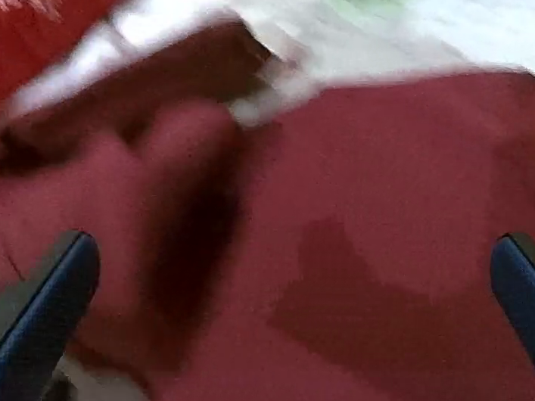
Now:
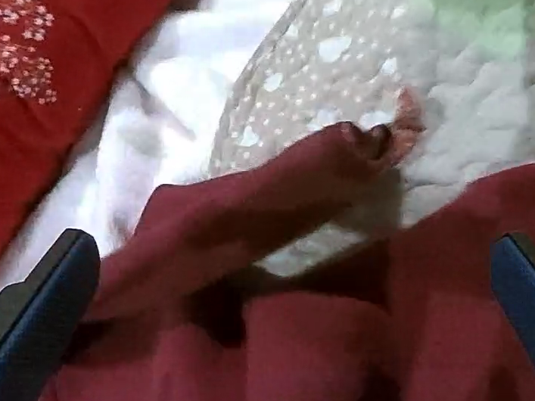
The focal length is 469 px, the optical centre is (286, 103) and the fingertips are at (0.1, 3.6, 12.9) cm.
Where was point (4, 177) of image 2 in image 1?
[3, 63]
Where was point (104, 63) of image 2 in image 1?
[95, 5]
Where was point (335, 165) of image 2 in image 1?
[232, 47]
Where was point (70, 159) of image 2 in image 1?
[50, 65]
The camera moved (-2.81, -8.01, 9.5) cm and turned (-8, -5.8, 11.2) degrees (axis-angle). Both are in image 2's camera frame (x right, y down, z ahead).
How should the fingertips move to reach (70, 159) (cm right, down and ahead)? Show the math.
Match in image 1: (50, 65)
Lens distortion: noticeable, but triangulation still works here
With the camera's turn undone = (50, 65) rotated by (8, 5.8, -11.2) degrees = (95, 43)
Shift in y = 43 − 159 = -116 px
Pixels from centre = 43 − 103 = -60 px
Depth = (focal length × move down − pixels from centre × move ahead) / shift = (469 × (-8.01) − (-60) × 9.5) / (-116) = (-3756.69 − (-570)) / (-116) = -3186.69 / (-116) = 27.5 cm
Right of the camera ≈ -13.7 cm
Down from the camera ≈ 3.5 cm
From the fingertips = (right, down, depth) − fingertips = (-13.7, 3.5, 27.5) − (0.1, 3.6, 12.9) = (-13.8, -0.1, 14.6) cm
Between the fingers? no
